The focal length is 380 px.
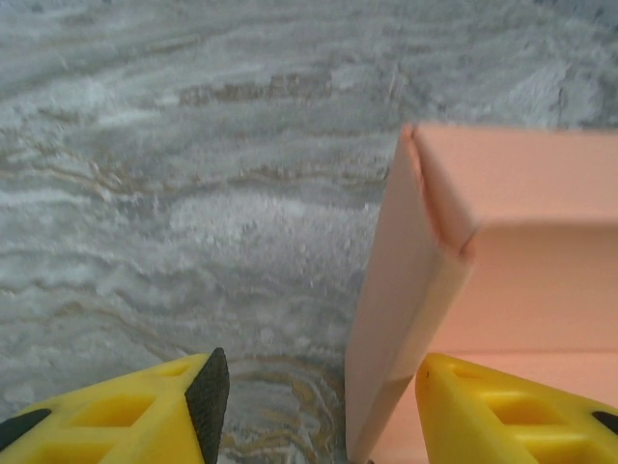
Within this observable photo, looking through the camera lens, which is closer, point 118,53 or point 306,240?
point 306,240

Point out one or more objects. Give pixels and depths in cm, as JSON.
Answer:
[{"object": "paper box", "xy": [406, 319], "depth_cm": 7.5}]

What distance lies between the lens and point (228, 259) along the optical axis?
0.180 metres

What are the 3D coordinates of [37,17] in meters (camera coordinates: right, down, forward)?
(-0.245, -0.190, 0.333)

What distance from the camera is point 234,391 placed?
0.462ft

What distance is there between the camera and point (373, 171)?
0.760 ft

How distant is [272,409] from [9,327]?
11.0cm

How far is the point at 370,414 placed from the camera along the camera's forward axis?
100 millimetres

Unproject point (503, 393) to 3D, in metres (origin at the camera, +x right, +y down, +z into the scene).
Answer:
(0.035, 0.030, 0.069)

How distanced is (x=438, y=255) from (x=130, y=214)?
17.4 cm

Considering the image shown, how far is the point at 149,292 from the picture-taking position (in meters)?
0.165

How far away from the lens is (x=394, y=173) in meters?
0.090

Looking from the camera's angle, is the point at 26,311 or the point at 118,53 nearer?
the point at 26,311

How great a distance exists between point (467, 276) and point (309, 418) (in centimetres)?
9.9

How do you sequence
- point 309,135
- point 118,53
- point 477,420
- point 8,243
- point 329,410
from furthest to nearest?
point 118,53 > point 309,135 > point 8,243 > point 329,410 > point 477,420

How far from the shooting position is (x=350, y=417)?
12.7 centimetres

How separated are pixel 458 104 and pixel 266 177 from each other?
0.173 m

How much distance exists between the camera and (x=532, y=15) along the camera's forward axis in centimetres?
44.9
